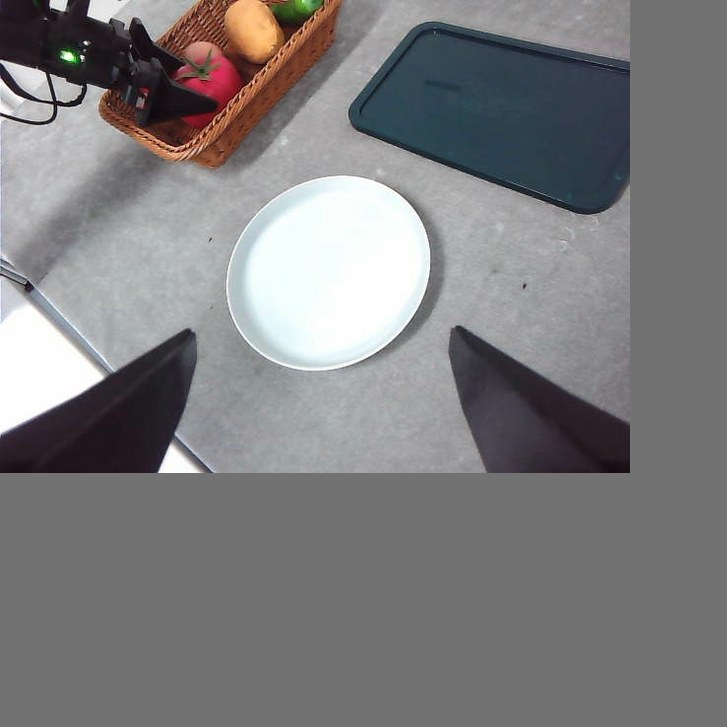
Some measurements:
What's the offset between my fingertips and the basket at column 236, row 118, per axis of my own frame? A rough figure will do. You'd move 9 centimeters to the left, 2 centimeters up and 38 centimeters forward.
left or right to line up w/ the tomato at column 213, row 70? Left, judging by the image.
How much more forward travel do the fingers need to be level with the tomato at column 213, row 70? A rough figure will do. 41 centimeters forward.
